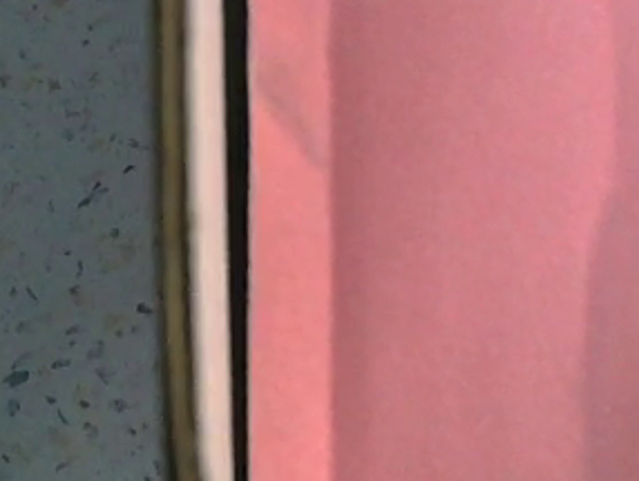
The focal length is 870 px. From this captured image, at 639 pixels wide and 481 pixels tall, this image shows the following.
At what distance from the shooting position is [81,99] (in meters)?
0.189

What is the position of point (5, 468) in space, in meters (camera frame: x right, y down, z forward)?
(-0.064, 0.047, 0.185)

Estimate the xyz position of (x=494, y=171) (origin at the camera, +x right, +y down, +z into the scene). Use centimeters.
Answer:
(1.1, -0.4, 5.4)

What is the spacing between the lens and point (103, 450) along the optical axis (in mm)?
184

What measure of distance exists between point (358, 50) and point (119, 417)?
145 mm

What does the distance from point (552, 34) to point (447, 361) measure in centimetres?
2.2

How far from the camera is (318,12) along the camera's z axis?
0.053 metres

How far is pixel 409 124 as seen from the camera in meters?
0.054

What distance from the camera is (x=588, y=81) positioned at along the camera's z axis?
0.055 meters

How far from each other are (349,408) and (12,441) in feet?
0.493

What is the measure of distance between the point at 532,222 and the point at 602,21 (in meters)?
0.014

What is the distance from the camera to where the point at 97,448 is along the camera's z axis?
0.184 meters

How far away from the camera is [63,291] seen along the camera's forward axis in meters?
0.186

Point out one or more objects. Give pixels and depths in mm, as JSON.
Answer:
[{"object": "pink panel", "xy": [459, 238], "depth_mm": 54}]

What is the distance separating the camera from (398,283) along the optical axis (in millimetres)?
53
